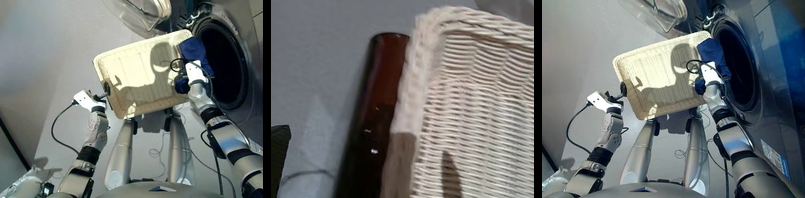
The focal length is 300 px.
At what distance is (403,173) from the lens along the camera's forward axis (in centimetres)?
17.4

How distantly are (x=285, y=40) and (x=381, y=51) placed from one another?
0.454 m

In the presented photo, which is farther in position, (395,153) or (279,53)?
(279,53)

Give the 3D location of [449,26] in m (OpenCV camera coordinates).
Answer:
(0.033, -0.052, 0.215)

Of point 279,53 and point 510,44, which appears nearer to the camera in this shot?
point 510,44

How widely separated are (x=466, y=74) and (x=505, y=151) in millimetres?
72

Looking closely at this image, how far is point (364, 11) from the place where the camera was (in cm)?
68.8

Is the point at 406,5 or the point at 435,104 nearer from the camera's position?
the point at 435,104

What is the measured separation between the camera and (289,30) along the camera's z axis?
0.653 metres

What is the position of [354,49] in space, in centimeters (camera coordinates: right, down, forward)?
(-10.6, -10.7, 65.0)

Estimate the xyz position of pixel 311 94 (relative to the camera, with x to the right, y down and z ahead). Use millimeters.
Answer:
(-189, -10, 609)

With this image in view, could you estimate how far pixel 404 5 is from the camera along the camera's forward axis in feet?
2.306

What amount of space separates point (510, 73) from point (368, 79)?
11.9cm

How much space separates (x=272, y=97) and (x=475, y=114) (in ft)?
1.546

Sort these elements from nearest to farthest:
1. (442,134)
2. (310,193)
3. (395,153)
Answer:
(395,153), (442,134), (310,193)

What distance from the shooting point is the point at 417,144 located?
183mm

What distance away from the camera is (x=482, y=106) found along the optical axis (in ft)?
0.861

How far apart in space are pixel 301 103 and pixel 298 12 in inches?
8.74

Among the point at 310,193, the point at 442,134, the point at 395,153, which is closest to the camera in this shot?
the point at 395,153

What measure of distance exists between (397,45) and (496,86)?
0.093 meters

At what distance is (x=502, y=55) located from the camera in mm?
238

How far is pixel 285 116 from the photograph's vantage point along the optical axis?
0.585m

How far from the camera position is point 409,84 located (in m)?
0.192
